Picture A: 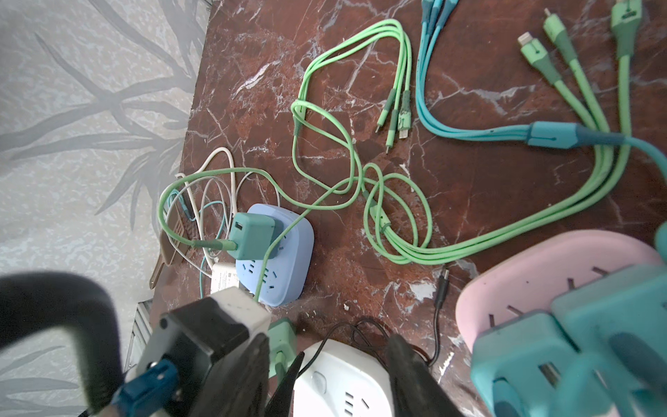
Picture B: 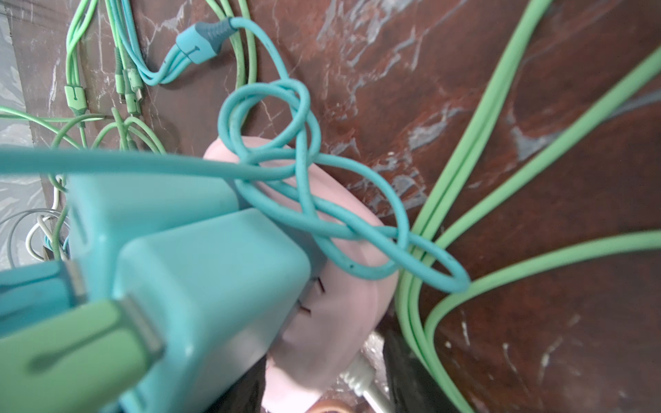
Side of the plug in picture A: right.
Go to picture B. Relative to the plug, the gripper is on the right.
